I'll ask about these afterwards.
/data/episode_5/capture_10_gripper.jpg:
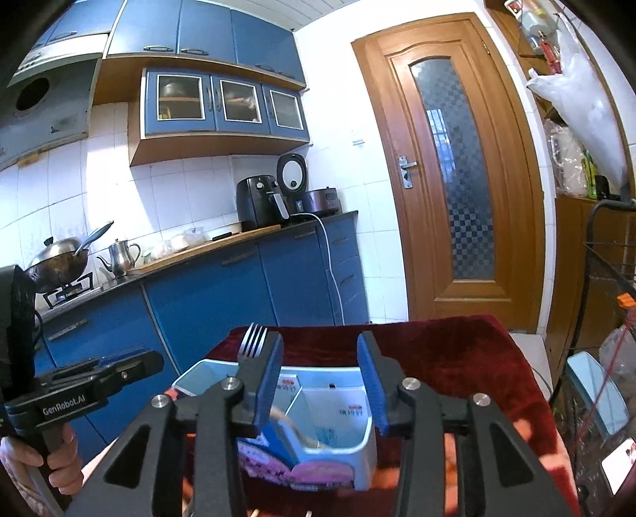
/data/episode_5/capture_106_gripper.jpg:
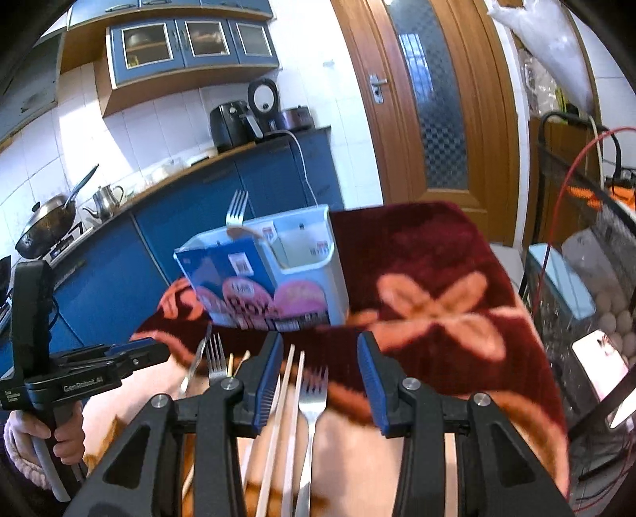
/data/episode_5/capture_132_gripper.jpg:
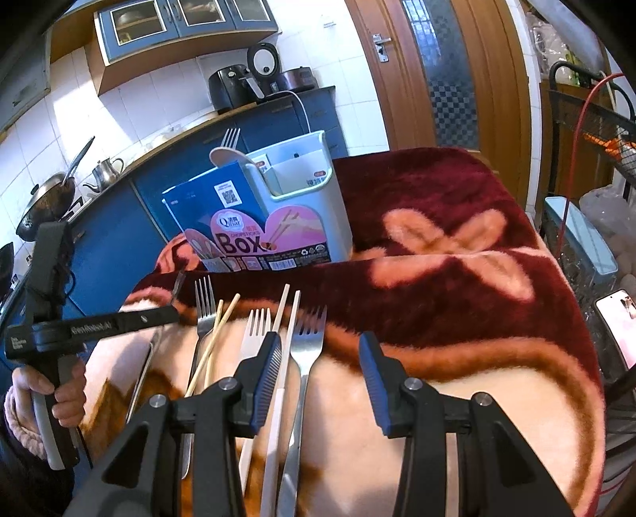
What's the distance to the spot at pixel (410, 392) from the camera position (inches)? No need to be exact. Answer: 3in.
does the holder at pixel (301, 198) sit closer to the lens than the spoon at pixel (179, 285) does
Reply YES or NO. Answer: YES.
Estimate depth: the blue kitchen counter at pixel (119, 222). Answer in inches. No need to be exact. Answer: 21in.
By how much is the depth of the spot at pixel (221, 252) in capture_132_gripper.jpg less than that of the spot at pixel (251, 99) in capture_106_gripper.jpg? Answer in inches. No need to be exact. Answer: 36in.
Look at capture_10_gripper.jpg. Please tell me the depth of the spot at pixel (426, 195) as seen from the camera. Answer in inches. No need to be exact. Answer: 47in.
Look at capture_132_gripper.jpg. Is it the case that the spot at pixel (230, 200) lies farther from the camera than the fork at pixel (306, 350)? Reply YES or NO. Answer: YES.
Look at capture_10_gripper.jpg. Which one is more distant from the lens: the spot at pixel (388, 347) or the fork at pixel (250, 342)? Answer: The spot at pixel (388, 347).
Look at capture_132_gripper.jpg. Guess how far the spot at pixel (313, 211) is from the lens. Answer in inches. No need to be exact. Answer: 8in.
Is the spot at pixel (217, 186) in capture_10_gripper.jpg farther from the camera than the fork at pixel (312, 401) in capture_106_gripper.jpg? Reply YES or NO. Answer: YES.
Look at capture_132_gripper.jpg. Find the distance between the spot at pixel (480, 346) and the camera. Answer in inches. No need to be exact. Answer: 5in.
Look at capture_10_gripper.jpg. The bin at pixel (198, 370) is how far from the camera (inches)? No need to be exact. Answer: 9in.
